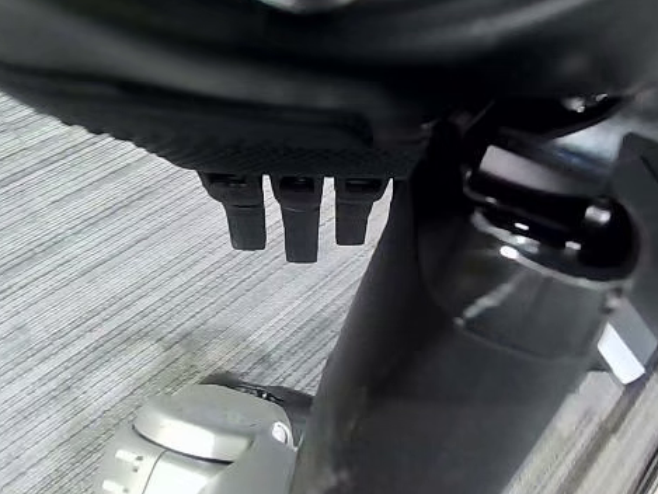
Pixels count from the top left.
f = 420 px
How far does the camera sit from pixel (211, 352)? In centimeters, please.

58.6 centimeters.

Say how far pixel (211, 352) is from pixel (556, 477). In centimeters, please.

61.0 centimeters.

So how far away from us is pixel (289, 347) in this picture? In centimeters, please.

62.3 centimeters.

In this picture, how far from the camera is pixel (199, 205)? In centimeters, please.

63.0 centimeters.

Need depth of pixel (21, 208) from the camera. In centimeters, please.

55.9 centimeters.

Where along the depth axis is pixel (512, 148), counting from the camera? In centimeters, please.

6.7 centimeters.

How much larger is the depth of pixel (556, 477) than that of pixel (243, 194)? In centimeters, please.

58.2 centimeters.

Work out how far pixel (199, 205) is from pixel (243, 194). In centimeters, please.

53.6 centimeters.

